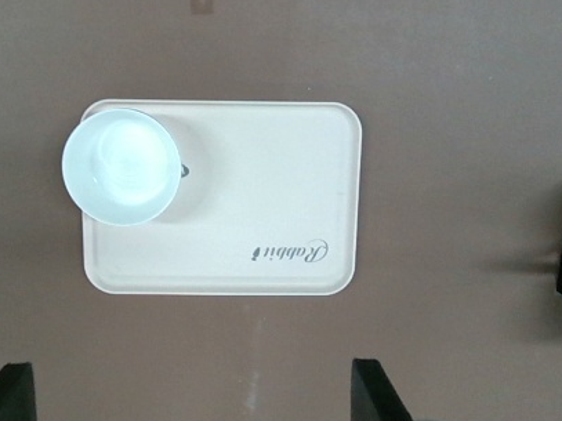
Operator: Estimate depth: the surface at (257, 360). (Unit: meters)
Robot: 0.644 meters
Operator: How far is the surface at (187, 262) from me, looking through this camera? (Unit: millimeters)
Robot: 606 millimeters
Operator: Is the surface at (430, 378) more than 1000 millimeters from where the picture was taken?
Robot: no
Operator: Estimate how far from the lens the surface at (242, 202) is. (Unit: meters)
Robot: 0.596 meters
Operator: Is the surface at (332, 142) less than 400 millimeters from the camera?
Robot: no
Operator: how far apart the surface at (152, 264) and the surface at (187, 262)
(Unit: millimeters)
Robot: 39 millimeters
